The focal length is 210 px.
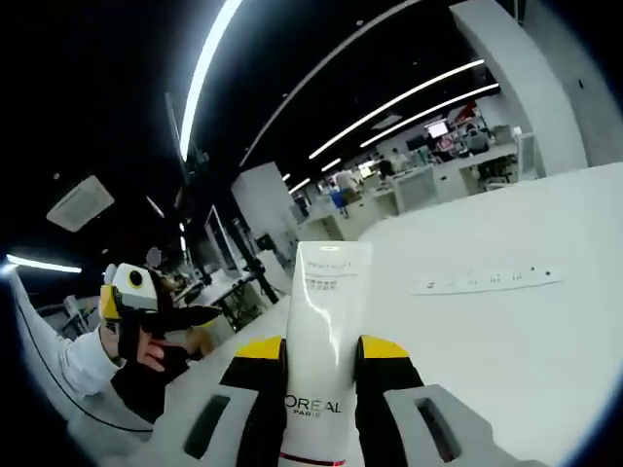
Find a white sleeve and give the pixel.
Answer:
(83,362)

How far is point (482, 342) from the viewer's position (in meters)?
0.17

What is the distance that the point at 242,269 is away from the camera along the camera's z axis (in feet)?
2.17

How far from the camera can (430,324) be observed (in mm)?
262

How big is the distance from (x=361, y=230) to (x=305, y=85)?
240.3 centimetres

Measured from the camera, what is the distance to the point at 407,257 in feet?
1.68

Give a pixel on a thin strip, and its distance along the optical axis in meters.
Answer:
[487, 280], 0.262 meters

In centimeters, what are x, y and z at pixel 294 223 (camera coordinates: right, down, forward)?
(-64.3, -41.6, 440.8)

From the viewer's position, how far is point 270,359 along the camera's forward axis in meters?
0.08

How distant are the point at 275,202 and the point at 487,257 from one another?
473.9 centimetres

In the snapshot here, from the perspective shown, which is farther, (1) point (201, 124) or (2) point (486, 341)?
(1) point (201, 124)

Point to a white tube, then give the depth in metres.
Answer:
[326,336], 0.108 metres

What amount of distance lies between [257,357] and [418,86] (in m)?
5.36

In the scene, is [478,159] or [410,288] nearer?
[410,288]

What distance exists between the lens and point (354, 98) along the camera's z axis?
350.6 cm

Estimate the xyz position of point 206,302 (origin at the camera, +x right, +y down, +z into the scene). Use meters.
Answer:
(-0.384, 0.195, 0.574)

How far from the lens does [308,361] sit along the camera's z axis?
101 millimetres

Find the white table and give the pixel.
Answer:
[506, 321]

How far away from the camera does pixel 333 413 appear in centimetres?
8.4

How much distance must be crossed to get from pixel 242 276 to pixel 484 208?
2.675 ft

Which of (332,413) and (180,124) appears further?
(180,124)
